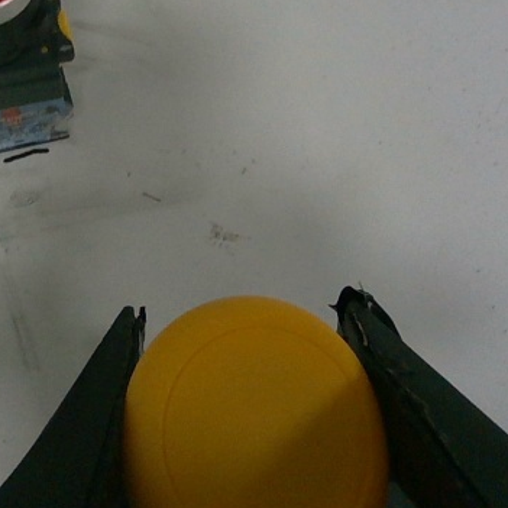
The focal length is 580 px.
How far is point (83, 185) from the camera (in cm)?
18.6
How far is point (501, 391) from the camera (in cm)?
17.1
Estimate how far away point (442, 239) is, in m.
0.19
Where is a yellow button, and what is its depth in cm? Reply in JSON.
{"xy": [254, 429], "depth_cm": 7.1}
